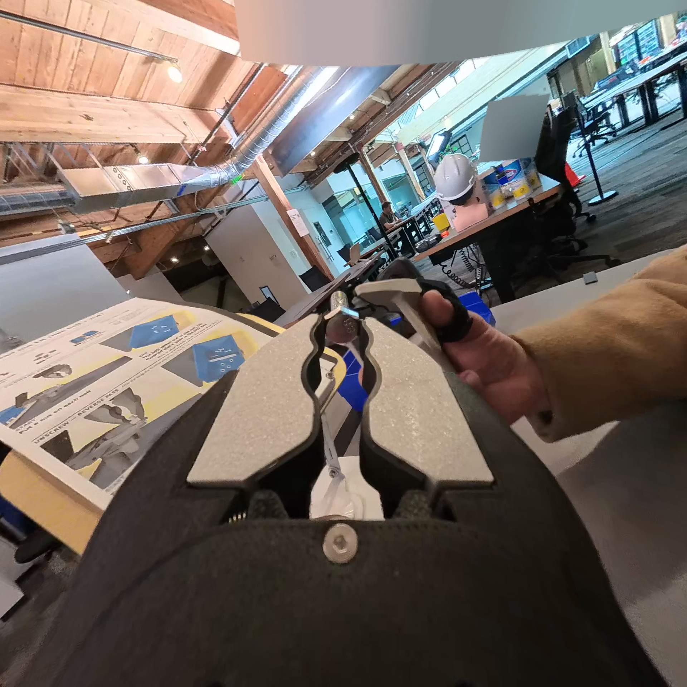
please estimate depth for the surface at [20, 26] 2.02 meters
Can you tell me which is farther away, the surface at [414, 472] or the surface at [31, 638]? the surface at [31, 638]
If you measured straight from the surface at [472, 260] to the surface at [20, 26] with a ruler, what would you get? 4.13 meters
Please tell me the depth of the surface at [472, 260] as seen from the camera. 3.26 meters
